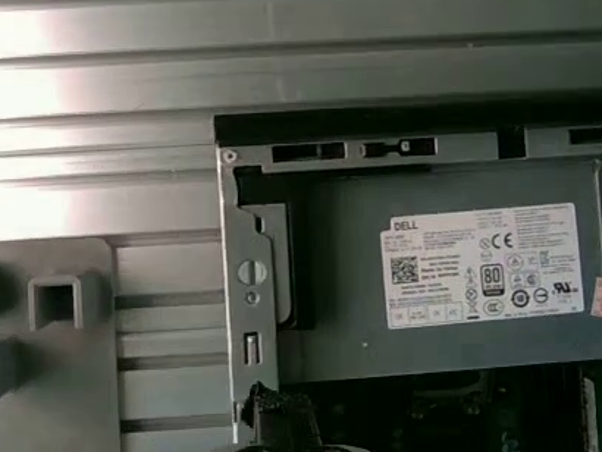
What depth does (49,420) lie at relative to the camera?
0.362 m

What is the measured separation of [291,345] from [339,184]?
6.4 centimetres

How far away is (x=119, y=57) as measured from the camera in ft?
1.199

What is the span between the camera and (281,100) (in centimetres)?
37.8

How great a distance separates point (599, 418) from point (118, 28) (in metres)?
0.382

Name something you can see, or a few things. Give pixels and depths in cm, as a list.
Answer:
- small red-and-white sticker (601, 294): 23.9 cm
- white label (491, 263): 23.3 cm
- power supply (369, 311): 22.8 cm

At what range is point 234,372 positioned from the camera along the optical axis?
0.681 feet

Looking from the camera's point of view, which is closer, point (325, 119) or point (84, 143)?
point (325, 119)

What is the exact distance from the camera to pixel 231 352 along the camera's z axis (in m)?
0.208

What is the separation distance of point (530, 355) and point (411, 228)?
2.69 inches

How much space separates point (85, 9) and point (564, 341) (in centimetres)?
33.1

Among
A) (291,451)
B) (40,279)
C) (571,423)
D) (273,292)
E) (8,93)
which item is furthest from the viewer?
(571,423)

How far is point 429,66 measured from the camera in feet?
1.274

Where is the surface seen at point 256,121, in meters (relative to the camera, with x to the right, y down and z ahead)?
(-0.016, -0.038, 0.208)

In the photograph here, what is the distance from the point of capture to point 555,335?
23.7 centimetres

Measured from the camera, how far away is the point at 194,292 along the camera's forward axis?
377 mm

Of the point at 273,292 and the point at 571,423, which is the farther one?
the point at 571,423

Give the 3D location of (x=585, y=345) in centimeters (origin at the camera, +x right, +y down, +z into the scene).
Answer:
(11.0, 4.6, 23.9)
